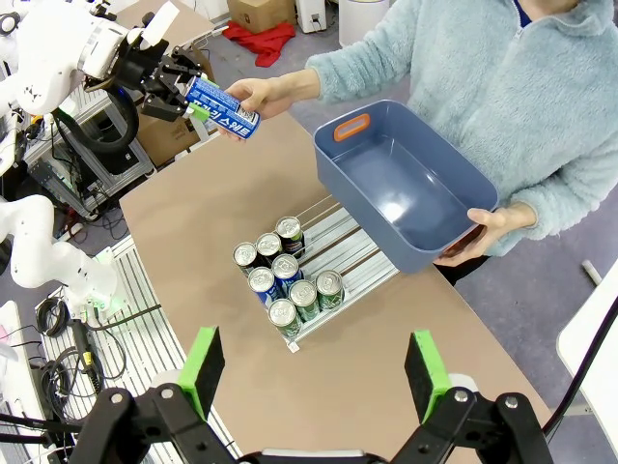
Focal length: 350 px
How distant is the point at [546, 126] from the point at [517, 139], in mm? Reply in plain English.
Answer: The distance separating the point at [517, 139] and the point at [546, 126] is roughly 63 millimeters.
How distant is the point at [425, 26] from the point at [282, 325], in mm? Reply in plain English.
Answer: The distance separating the point at [282, 325] and the point at [425, 26] is roughly 624 millimeters.
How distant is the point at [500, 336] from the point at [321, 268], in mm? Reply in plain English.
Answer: The distance separating the point at [321, 268] and the point at [500, 336] is roughly 1251 millimeters.
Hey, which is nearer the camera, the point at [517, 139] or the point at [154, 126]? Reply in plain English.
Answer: Between the point at [517, 139] and the point at [154, 126], the one that comes first in depth is the point at [517, 139].
